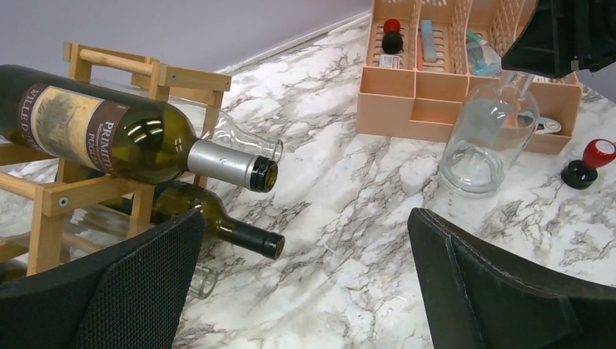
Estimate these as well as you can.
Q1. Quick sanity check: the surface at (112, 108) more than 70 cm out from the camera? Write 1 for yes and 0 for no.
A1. 0

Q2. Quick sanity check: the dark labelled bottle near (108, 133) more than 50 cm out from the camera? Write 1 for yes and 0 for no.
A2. 0

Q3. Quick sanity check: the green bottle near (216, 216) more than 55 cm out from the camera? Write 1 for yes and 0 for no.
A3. 0

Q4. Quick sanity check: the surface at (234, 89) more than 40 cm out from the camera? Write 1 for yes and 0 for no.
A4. 1

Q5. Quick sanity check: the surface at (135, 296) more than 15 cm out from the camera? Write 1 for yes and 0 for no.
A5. 0

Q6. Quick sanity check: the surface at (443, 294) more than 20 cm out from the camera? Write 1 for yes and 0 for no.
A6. 0

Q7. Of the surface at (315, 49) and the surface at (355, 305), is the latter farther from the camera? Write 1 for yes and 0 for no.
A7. 0

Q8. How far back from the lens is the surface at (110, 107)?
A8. 30 cm.

